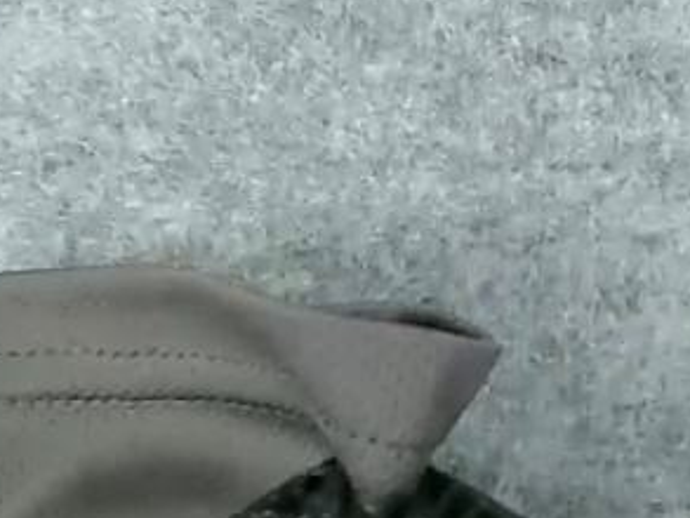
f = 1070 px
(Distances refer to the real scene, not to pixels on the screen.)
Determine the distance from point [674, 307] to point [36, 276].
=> Straight line: 0.09 meters.
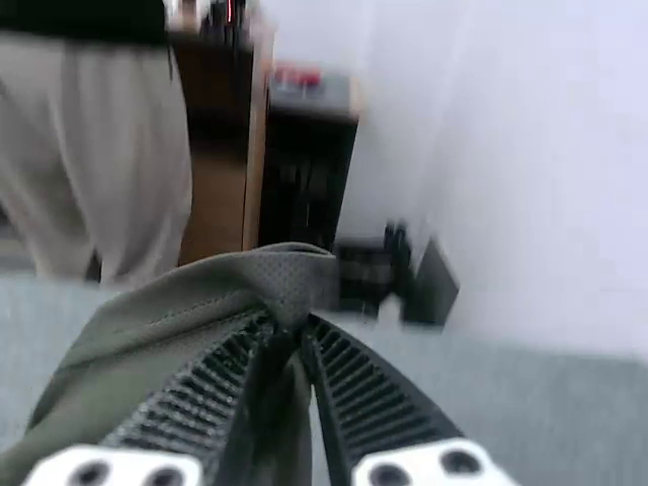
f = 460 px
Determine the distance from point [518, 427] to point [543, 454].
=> Straight line: 0.03 meters.
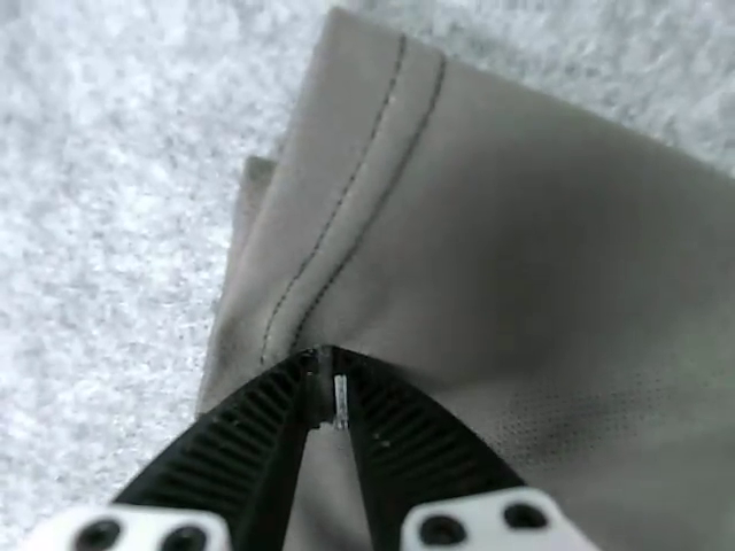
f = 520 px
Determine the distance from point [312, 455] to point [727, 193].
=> Straight line: 0.10 meters.
